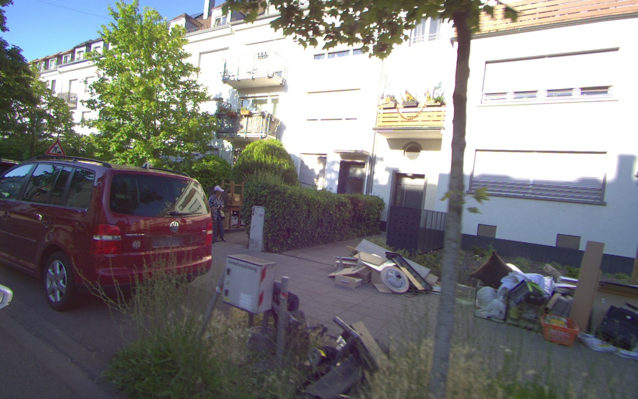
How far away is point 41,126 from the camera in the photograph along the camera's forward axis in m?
24.8

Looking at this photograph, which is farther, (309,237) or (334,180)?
(334,180)

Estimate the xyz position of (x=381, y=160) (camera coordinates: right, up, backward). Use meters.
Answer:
(2.72, 2.05, -14.54)

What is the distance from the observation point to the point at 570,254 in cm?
982

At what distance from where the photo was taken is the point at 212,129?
16.5 m

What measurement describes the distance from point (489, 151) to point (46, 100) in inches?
1082

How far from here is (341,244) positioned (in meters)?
10.5

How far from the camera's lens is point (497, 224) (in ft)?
35.7

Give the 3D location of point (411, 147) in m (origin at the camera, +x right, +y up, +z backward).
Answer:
(4.14, 2.68, -14.93)

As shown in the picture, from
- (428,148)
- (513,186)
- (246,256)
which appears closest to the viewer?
(246,256)

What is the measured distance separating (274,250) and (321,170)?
8650 mm

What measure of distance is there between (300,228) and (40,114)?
22938mm

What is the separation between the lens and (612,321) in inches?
161

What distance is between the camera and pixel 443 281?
6.45m

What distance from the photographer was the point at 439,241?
11838 mm

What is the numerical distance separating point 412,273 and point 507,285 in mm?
1737

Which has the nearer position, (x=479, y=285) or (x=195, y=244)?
(x=195, y=244)

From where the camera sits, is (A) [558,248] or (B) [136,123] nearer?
(A) [558,248]

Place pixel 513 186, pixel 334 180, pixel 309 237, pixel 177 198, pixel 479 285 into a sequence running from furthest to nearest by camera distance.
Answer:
pixel 334 180, pixel 513 186, pixel 309 237, pixel 479 285, pixel 177 198

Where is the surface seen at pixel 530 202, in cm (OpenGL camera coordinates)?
(670, 18, -1045)

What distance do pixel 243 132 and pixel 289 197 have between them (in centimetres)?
1032

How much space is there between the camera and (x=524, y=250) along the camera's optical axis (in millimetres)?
10432

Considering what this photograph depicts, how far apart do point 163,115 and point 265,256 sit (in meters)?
10.3
